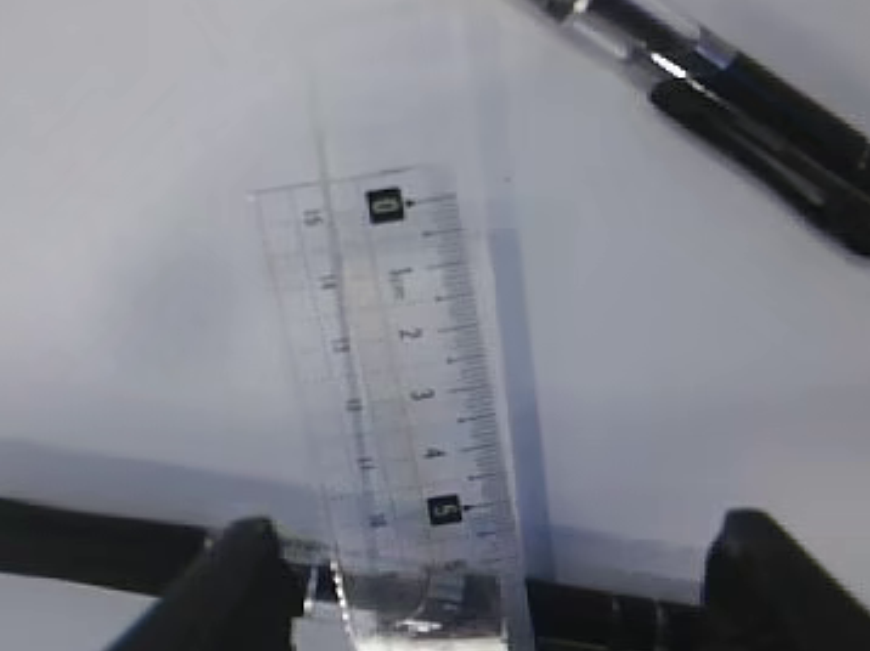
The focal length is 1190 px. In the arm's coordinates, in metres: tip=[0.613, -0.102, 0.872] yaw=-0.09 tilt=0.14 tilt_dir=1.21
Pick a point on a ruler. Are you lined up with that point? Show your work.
Ruler: pixel (368, 253)
Going straight down, the gripper lands at: (466, 350)
Error right in the image ≈ -0.014 m
Error up in the image ≈ 0.016 m
Image right, in the arm's axes = (cos(yaw), sin(yaw)) = (cos(-0.09), sin(-0.09)) = (0.996, -0.090)
Image up, in the arm's axes = (-sin(yaw), cos(yaw)) = (0.090, 0.996)
Move = error right × image right + error up × image up = -0.014 × (0.996, -0.090) + 0.016 × (0.090, 0.996) = (-0.013, 0.017) m
Target = tip + move = (0.613, -0.102) + (-0.013, 0.017) = (0.600, -0.085) m
Length of the move = √((-0.013)² + 0.017²) = 0.021 m
Lined up (within 0.02 m)? 0.021 ≥ 0.02, so no
